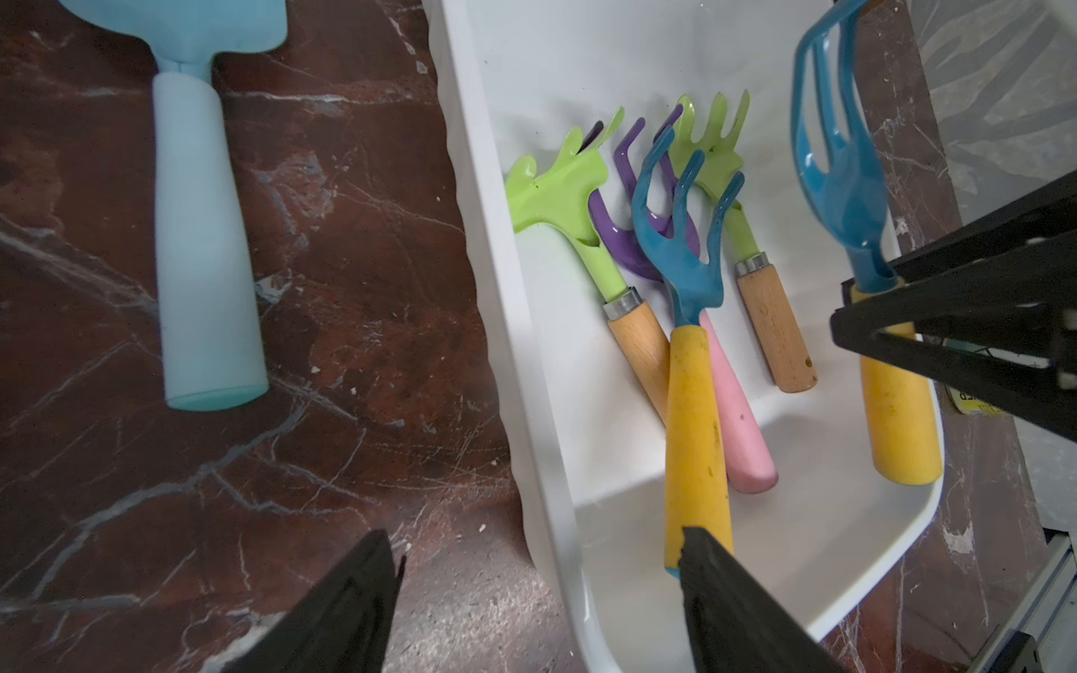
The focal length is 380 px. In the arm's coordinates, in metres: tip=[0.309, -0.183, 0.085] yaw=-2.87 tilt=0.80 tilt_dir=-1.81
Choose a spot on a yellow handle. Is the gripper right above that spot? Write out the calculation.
Yellow handle: at (694, 373)
Spot straight below the gripper: (458, 496)
Error right in the picture ≈ 0.096 m
Error up in the picture ≈ 0.049 m
Picture right, in the arm's axes = (cos(yaw), sin(yaw)) = (cos(-2.87), sin(-2.87)) = (-0.963, -0.268)
Picture up, in the arm's axes = (-sin(yaw), cos(yaw)) = (0.268, -0.963)
Move = error right × picture right + error up × picture up = 0.096 × (-0.963, -0.268) + 0.049 × (0.268, -0.963) = (-0.079, -0.073) m
Goal = tip + move = (0.309, -0.183) + (-0.079, -0.073) = (0.230, -0.256) m
Length of the move = √((-0.079)² + (-0.073)²) = 0.108 m
Lined up (within 0.02 m)? 0.108 ≥ 0.02, so no
